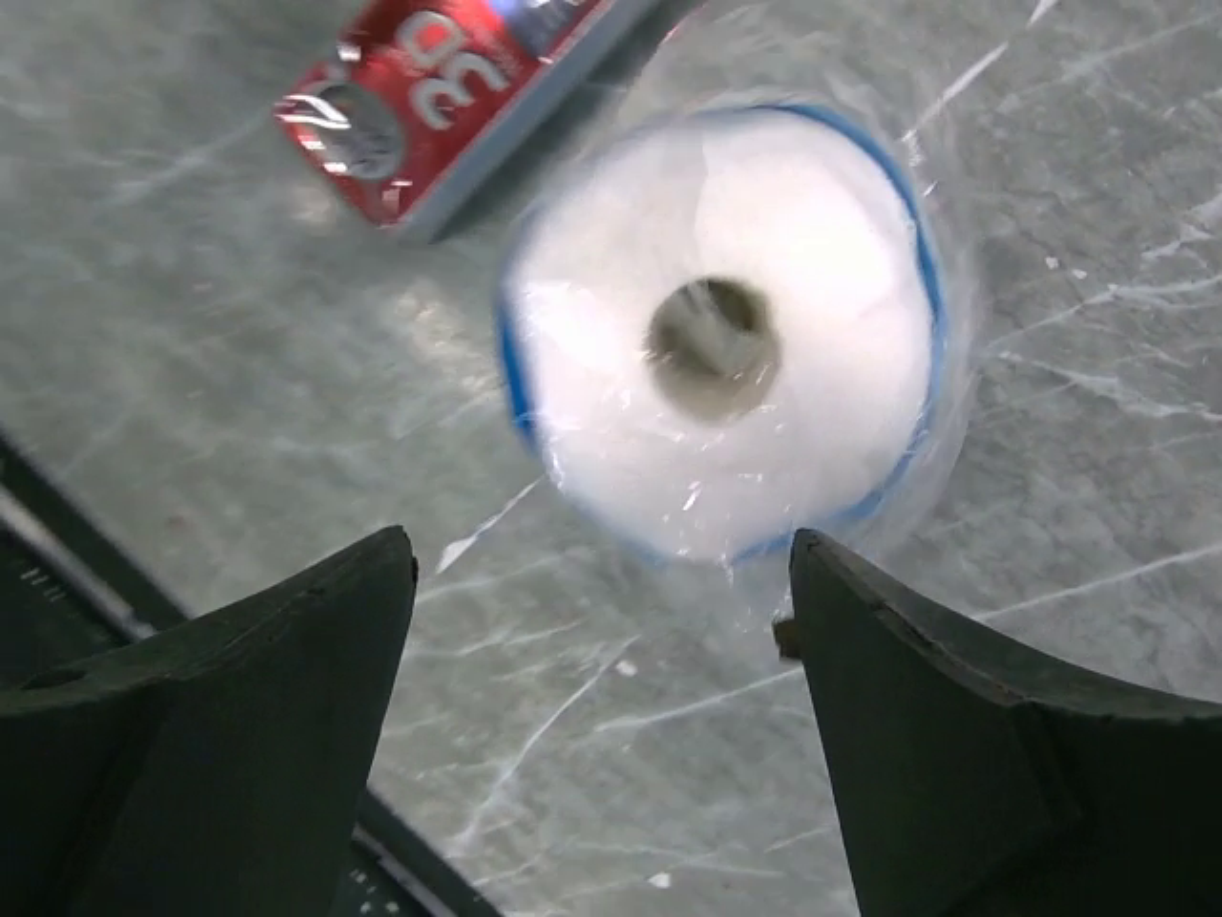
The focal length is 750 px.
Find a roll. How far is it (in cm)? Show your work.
Position in the image: (718, 310)
Edge pixels: (510, 399), (932, 268)
Apparent span = sqrt((932 - 510)**2 + (399 - 268)**2) = 442 px
Physical span ~ 10.8 cm
Depth = focal length * physical span / apparent span = 750 * 10.8 / 442 = 18.3 cm
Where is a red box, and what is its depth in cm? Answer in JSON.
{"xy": [430, 90], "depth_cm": 24.2}
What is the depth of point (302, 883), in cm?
10.0
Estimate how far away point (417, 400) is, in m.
0.303
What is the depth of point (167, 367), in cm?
31.2
